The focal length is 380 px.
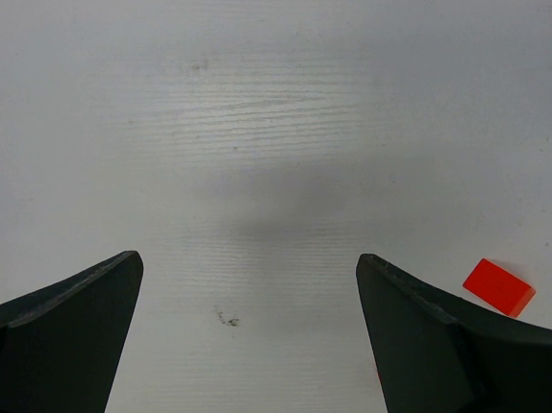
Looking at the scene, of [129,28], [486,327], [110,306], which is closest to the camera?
[486,327]

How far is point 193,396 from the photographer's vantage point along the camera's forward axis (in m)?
0.291

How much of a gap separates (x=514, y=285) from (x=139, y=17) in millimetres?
311

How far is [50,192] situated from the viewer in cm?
26.9

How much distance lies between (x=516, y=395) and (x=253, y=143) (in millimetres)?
223

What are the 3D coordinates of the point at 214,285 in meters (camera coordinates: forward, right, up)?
(0.278, -0.046, -0.059)

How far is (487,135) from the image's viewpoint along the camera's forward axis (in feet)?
0.850

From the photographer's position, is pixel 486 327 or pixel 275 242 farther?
pixel 275 242

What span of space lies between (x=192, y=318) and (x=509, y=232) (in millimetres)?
238

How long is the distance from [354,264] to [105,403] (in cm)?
19.5

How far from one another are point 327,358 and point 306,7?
25.0 cm

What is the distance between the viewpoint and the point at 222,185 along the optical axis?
10.50 inches

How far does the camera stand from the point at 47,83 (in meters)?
0.258

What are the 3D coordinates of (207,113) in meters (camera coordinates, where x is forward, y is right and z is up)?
(0.260, -0.048, 0.064)

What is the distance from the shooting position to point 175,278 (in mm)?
277

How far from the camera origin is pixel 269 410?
0.292 meters

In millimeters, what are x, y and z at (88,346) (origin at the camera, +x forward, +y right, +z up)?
(104, -54, -40)

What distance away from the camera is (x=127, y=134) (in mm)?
262

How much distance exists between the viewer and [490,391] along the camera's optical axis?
6.4 cm

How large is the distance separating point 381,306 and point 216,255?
0.171 meters

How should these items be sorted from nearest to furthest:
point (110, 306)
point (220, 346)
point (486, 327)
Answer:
point (486, 327), point (110, 306), point (220, 346)

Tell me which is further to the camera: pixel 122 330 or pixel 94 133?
pixel 94 133

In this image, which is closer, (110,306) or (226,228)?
(110,306)
